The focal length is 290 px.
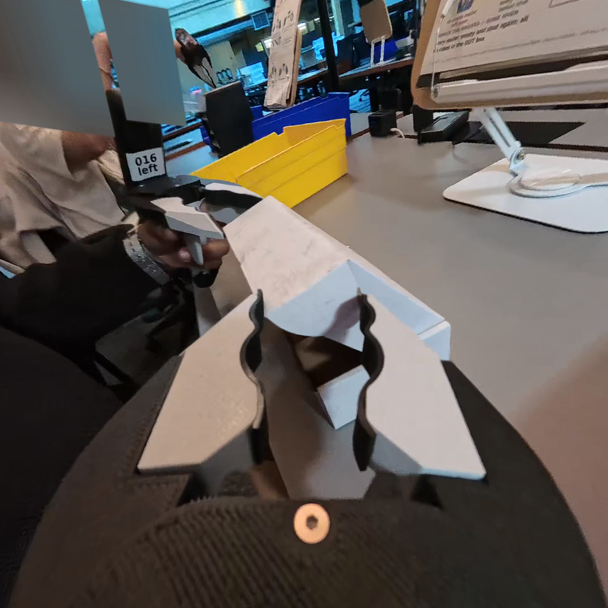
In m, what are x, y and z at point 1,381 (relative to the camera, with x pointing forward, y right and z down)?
(0.234, -0.235, 0.062)

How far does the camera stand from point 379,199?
1.720 feet

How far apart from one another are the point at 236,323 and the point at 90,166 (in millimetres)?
1195

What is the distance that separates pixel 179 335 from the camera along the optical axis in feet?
5.344

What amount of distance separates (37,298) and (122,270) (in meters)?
0.103

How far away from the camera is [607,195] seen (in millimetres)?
335

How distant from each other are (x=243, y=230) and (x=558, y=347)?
25.7 cm

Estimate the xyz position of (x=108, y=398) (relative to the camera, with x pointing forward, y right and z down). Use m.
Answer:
(0.292, -0.193, 0.095)

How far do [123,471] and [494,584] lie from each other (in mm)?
69

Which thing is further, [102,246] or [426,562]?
[102,246]

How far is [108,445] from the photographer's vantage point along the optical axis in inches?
2.59

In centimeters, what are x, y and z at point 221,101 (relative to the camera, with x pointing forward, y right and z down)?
(108.6, -28.7, -70.4)

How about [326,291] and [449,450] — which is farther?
[326,291]

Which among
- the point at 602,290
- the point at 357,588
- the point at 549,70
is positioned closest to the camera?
the point at 357,588

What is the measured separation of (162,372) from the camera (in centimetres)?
8.6

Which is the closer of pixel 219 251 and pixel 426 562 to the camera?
pixel 426 562

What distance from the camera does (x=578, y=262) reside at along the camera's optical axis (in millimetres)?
278

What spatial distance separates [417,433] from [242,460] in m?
0.042

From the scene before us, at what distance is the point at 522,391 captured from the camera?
0.662 ft

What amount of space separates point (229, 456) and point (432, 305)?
27.2cm

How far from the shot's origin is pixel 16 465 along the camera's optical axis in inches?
7.79

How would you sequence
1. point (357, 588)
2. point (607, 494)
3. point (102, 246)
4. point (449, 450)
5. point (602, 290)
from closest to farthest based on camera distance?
point (357, 588), point (449, 450), point (607, 494), point (602, 290), point (102, 246)

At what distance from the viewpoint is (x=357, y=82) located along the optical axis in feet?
9.386
